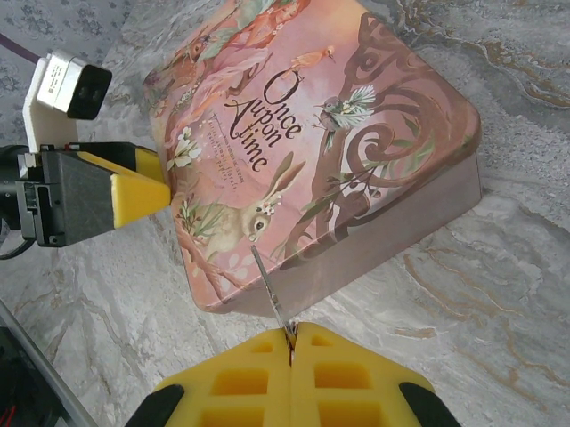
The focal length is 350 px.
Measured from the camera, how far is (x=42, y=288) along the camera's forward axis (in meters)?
0.456

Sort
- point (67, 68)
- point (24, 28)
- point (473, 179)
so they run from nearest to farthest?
point (473, 179)
point (67, 68)
point (24, 28)

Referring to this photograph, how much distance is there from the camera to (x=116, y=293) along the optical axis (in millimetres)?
375

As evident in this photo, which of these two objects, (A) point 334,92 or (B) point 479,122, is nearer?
(B) point 479,122

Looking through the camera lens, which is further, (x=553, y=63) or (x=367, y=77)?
(x=553, y=63)

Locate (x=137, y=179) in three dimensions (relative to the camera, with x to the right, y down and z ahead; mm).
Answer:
(-96, -22, 223)

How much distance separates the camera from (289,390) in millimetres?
62

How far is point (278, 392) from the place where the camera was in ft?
0.201

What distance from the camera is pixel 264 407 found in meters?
0.057

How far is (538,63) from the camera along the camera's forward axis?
232 millimetres

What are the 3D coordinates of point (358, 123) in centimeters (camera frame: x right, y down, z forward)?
(3.9, -4.9, 18.6)

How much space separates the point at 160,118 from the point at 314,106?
0.147 metres

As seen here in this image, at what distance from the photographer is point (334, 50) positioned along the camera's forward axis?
0.701 feet

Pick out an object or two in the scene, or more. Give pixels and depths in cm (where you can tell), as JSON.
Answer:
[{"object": "key", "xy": [269, 286]}, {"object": "tin", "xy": [303, 133], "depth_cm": 20.4}]

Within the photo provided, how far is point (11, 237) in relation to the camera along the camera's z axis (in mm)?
561

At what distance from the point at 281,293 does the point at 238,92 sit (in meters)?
0.142

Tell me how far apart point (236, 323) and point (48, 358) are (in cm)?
27.0

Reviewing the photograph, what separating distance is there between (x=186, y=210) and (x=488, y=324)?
0.196 metres
